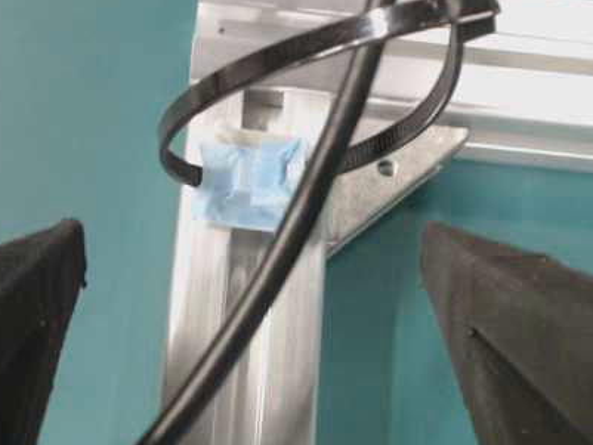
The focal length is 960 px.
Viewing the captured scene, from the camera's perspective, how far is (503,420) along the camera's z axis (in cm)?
12.9

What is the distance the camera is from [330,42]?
5.07 inches

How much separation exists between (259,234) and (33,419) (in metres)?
0.062

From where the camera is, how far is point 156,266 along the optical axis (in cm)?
20.4

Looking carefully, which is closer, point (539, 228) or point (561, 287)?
point (561, 287)

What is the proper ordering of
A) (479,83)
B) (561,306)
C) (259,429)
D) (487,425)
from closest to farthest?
(561,306)
(487,425)
(259,429)
(479,83)

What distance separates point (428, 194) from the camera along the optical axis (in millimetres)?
216

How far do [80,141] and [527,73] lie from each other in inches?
3.75

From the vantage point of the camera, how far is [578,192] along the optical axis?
0.221 metres

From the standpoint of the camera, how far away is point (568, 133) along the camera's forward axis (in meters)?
0.199

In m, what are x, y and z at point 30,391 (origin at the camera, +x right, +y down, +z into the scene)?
(-0.037, 0.023, 0.131)

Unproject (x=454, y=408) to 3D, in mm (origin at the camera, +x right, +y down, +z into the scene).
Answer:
(33, 39, 205)

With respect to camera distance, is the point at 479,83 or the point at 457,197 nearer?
the point at 479,83

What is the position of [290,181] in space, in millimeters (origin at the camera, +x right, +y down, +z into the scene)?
(-1, -8, 178)

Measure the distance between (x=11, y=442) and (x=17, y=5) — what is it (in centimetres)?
12.4

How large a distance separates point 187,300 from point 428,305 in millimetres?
59

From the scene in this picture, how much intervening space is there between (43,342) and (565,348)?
72mm

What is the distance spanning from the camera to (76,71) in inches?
8.40

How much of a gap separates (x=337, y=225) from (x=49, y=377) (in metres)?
0.068

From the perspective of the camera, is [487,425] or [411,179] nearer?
[487,425]

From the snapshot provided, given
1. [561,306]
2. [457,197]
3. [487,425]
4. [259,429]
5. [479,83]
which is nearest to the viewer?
[561,306]

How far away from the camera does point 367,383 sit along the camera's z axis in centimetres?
20.4

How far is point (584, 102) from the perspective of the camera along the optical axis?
0.195 meters
